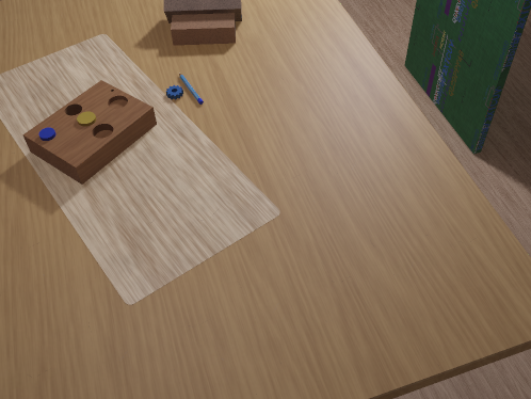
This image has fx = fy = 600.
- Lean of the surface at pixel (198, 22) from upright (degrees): 89
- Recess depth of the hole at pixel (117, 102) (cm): 1.0
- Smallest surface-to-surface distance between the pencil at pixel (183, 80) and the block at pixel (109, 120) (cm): 9.3
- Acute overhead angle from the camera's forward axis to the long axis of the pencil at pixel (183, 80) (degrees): 28
